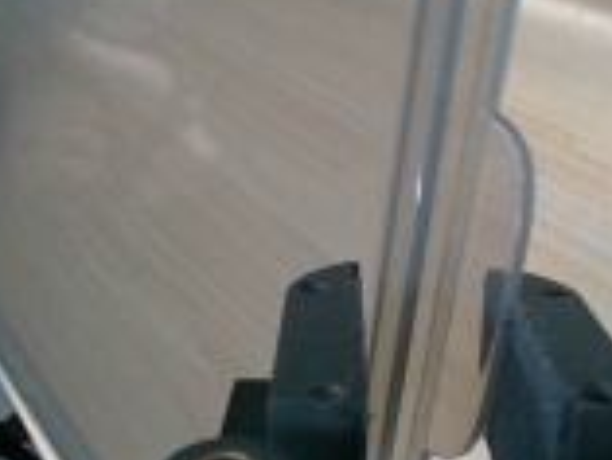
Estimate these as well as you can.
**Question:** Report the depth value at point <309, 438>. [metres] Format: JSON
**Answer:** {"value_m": 0.075}

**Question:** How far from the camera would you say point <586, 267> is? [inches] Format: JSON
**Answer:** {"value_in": 5.9}

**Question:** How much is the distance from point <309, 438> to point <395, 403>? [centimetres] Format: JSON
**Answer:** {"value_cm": 2.2}

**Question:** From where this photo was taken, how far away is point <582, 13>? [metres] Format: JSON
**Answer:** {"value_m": 0.169}

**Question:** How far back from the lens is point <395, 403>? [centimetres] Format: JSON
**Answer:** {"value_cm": 9.4}

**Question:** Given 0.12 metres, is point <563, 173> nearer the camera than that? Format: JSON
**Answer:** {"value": false}

